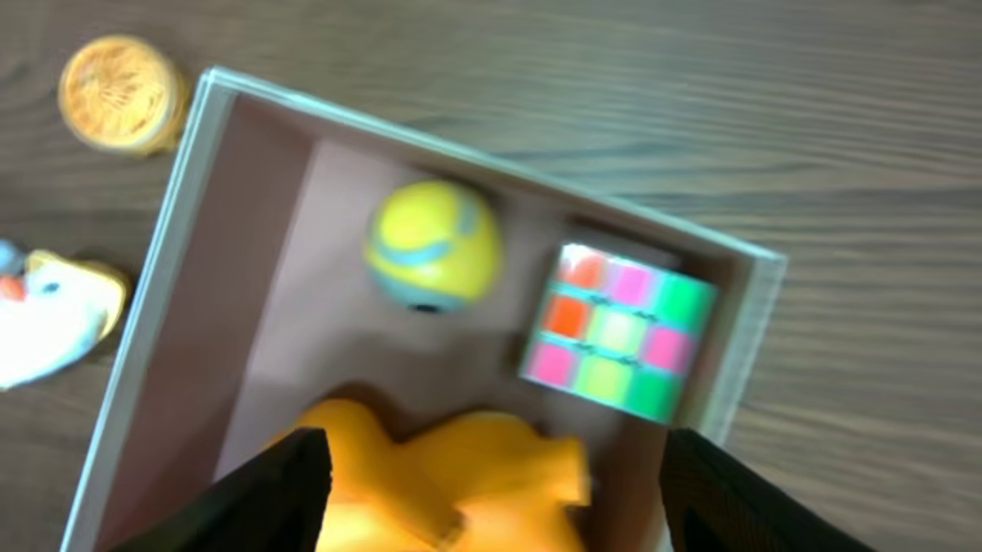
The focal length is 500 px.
the container at pixel 267,330 lateral offset from jaws = 11.4 cm to the left
the container at pixel 267,330 depth along approach from the fingertips = 14.9 cm
